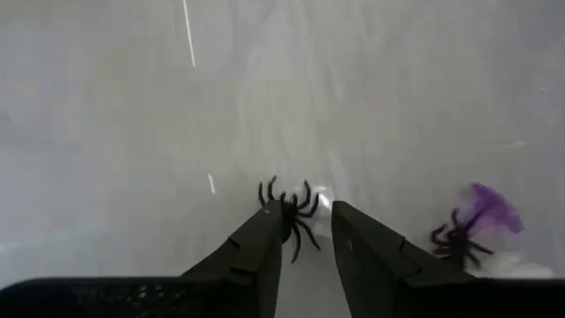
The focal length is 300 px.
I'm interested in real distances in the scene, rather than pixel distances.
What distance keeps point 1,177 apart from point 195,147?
7.6cm

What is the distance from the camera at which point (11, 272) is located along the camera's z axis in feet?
0.359

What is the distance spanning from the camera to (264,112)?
0.129 metres

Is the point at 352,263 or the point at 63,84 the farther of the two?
the point at 63,84

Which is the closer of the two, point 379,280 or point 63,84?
point 379,280

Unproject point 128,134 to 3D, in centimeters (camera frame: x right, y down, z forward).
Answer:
(-6.3, -1.0, 12.4)

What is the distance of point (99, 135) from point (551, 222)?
190 millimetres

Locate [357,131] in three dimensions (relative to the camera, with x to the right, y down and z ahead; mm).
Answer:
(32, -12, 129)

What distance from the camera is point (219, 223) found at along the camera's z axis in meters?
0.118

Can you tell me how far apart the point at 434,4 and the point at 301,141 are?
9.6 centimetres

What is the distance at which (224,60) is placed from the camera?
13.4 centimetres

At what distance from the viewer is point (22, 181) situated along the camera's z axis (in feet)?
0.384

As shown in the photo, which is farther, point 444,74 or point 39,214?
point 444,74

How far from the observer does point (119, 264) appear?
112 millimetres

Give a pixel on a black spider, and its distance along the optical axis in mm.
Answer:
(290, 212), 120 mm

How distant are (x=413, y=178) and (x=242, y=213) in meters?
0.072

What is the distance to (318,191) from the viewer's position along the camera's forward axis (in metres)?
0.122

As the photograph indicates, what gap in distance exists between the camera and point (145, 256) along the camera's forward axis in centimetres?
11.3
